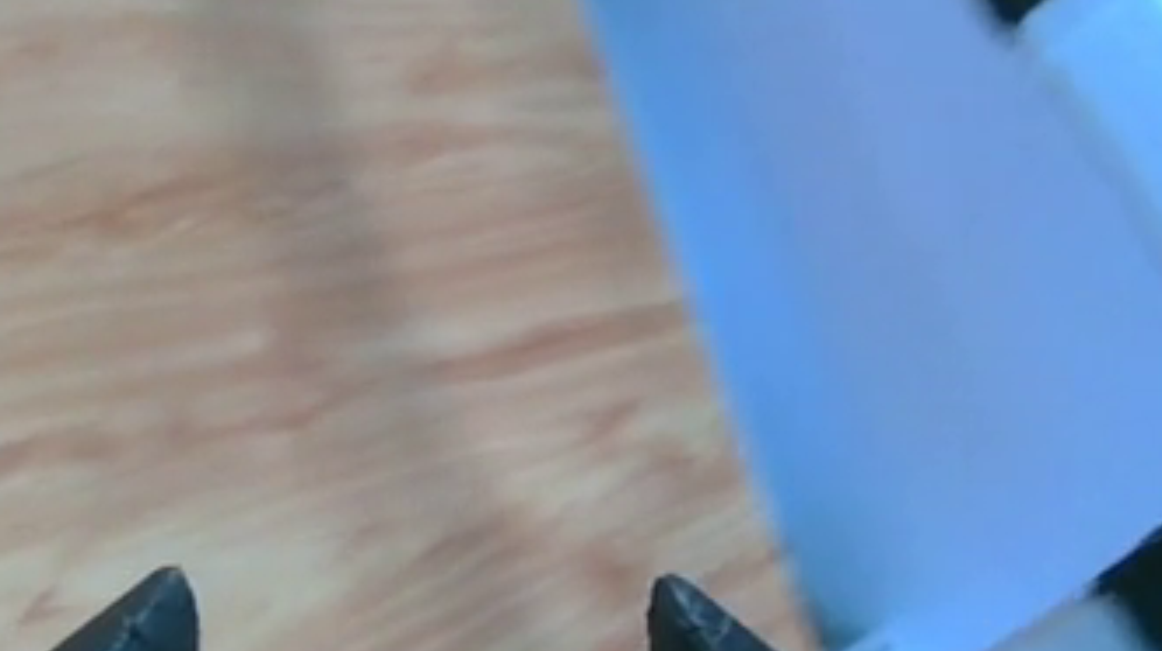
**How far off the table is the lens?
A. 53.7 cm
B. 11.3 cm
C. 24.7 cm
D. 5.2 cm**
A.

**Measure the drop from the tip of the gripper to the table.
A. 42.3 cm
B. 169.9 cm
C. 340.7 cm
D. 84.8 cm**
A.

